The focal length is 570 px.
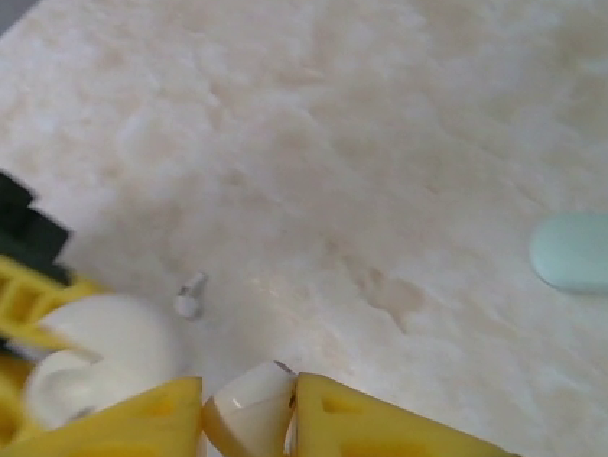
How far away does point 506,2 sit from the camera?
1.396 feet

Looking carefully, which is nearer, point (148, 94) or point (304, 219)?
point (304, 219)

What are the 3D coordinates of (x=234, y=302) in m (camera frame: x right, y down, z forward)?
(-0.048, 0.051, 0.391)

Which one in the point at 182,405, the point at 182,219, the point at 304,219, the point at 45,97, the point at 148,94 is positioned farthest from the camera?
the point at 45,97

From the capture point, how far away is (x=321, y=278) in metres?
0.382

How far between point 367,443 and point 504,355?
285 mm

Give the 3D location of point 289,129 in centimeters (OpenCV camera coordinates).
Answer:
(-1.2, -7.6, 43.5)

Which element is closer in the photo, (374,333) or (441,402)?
(441,402)

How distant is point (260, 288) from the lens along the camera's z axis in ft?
1.280

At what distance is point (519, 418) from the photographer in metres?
0.321

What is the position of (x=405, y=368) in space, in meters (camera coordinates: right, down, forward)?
(0.058, 0.081, 0.346)

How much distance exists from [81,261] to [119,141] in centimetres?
11.1

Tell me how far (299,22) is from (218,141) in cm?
12.6

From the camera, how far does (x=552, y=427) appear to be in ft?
1.038

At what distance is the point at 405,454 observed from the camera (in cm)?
7.5

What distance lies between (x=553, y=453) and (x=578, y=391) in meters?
0.035

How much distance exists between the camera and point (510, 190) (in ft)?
1.216

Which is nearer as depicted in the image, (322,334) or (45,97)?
(322,334)

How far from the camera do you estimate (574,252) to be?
32.2 cm

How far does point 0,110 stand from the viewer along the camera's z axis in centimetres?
54.2

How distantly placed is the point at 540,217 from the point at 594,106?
0.085 m

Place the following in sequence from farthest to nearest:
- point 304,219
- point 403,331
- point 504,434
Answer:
point 304,219 > point 403,331 > point 504,434

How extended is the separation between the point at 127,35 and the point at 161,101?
10.3 cm
